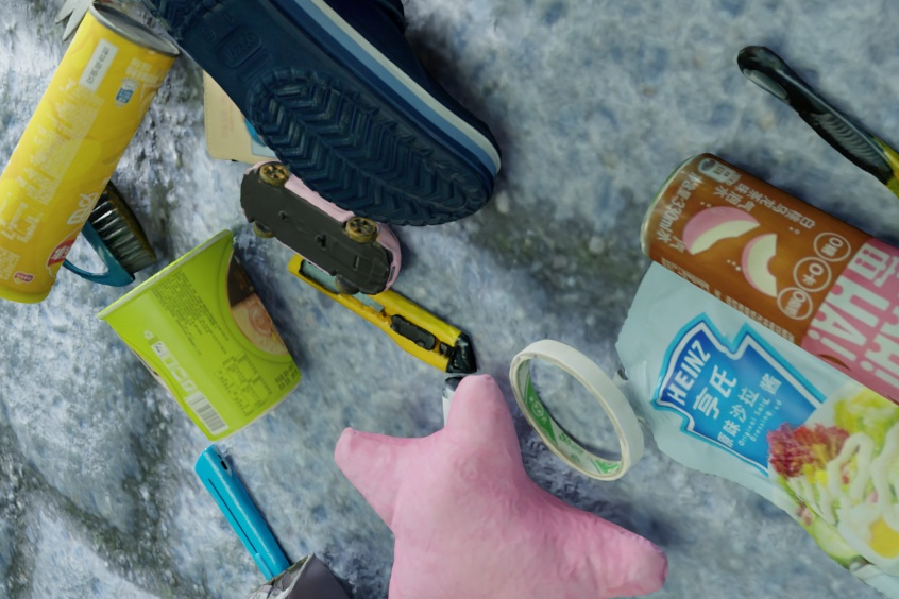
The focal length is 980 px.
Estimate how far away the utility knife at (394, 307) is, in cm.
63.8
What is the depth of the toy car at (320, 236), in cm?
63.0
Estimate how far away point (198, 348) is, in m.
0.639
